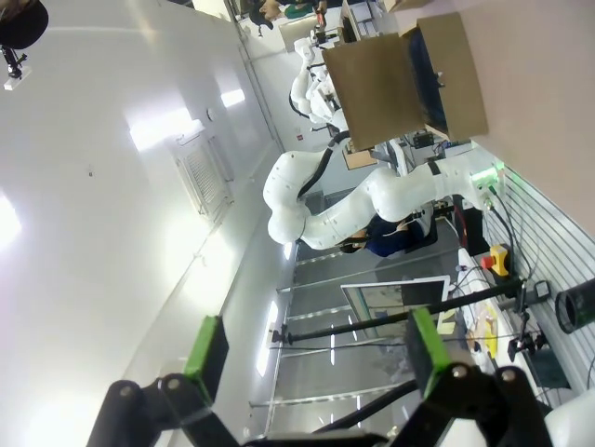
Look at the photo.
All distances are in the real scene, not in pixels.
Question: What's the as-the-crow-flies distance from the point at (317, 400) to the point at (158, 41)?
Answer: About 12.7 ft.

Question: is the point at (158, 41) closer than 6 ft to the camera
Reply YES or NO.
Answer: NO.

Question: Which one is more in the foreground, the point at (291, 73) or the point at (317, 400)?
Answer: The point at (317, 400).

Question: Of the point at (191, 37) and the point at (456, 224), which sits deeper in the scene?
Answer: The point at (191, 37).

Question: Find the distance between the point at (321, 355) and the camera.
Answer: About 11.0 ft.

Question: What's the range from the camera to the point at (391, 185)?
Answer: About 2.9 ft.

